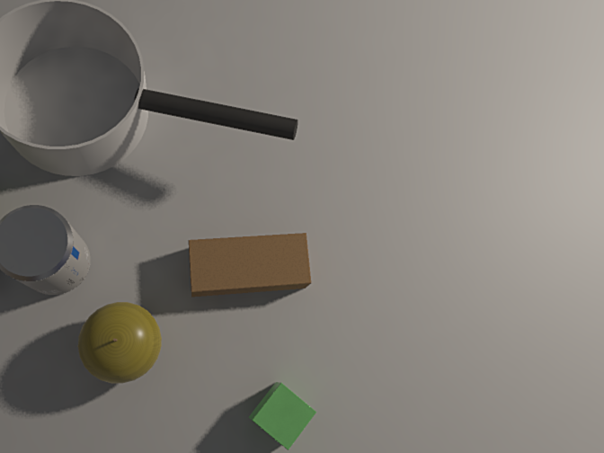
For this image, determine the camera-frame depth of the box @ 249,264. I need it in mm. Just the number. 685
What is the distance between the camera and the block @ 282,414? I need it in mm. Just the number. 650
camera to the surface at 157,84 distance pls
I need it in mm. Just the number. 763
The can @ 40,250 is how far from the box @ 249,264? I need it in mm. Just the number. 212
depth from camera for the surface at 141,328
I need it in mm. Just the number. 627
